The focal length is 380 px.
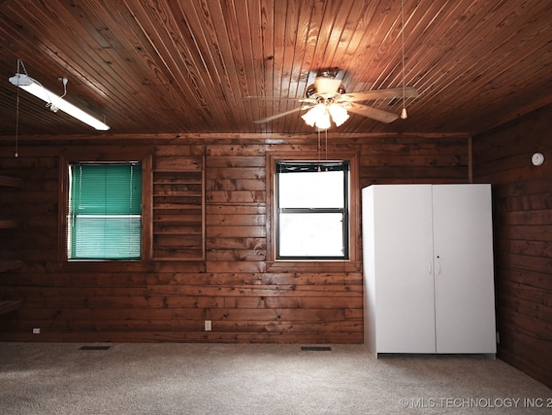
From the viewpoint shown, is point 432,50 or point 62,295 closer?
point 432,50

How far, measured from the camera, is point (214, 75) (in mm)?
2820

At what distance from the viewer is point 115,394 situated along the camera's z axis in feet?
10.4

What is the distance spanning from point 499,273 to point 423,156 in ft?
5.09

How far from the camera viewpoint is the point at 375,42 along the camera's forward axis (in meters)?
2.34

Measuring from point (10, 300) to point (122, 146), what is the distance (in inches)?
89.7

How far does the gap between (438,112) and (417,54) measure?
1.46 m

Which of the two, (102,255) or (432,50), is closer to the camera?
(432,50)

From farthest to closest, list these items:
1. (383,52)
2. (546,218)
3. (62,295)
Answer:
(62,295) > (546,218) > (383,52)

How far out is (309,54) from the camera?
2.49 metres

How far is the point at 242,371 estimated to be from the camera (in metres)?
3.69

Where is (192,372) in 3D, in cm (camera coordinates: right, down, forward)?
(-81, 160, 366)

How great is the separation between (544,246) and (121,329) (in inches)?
179

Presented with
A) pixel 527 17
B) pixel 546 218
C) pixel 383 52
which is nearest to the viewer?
pixel 527 17

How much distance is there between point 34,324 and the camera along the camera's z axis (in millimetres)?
4512

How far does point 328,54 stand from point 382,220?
214cm

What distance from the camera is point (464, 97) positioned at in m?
3.40

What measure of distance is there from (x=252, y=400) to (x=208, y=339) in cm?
157

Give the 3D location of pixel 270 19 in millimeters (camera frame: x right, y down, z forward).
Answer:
(-33, -1016, 2062)

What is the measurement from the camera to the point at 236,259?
4.62m

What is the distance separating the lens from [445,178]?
469cm

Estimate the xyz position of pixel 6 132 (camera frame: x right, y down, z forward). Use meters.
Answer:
(-3.21, -0.89, 4.43)

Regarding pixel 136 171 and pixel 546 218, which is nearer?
pixel 546 218
